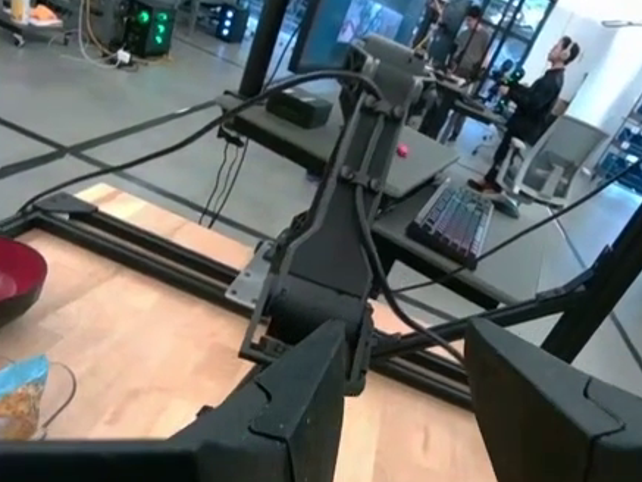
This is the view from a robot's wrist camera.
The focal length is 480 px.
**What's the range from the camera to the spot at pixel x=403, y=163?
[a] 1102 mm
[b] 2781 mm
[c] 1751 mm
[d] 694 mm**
[a]

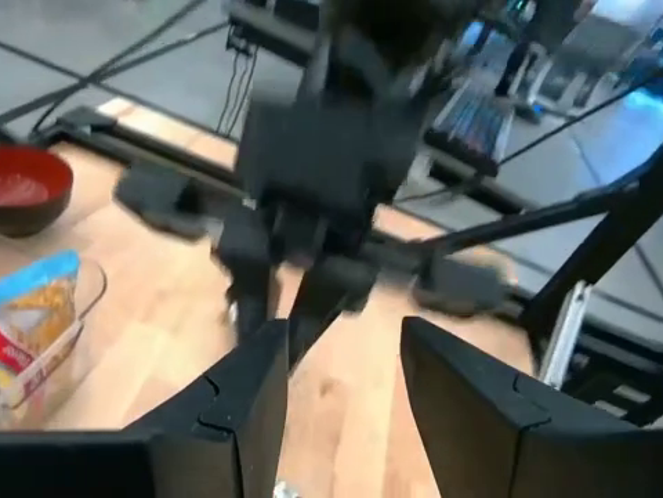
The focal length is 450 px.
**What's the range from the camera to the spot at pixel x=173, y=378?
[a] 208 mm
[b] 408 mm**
[b]

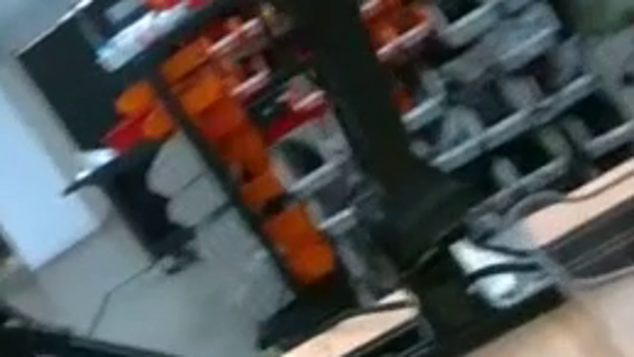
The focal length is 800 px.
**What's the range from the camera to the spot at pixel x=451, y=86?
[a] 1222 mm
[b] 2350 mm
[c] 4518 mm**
[b]

